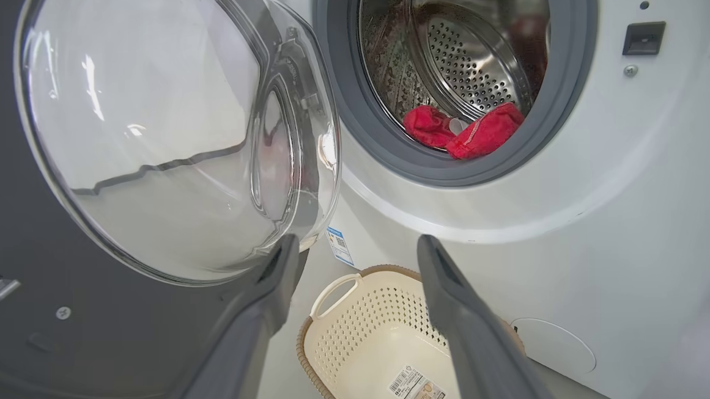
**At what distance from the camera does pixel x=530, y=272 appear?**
36.6 cm

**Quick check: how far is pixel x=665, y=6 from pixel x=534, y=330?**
38.8 cm

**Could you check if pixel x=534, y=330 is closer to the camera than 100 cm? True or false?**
true

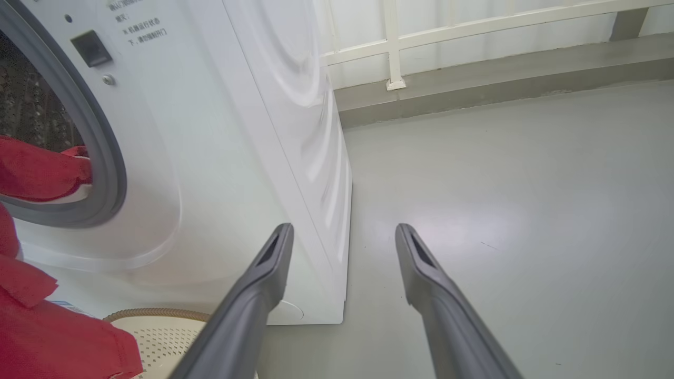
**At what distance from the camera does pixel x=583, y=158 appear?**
58.0 cm

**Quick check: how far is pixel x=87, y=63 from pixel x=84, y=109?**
4.5 cm

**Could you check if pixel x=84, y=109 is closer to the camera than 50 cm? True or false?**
true

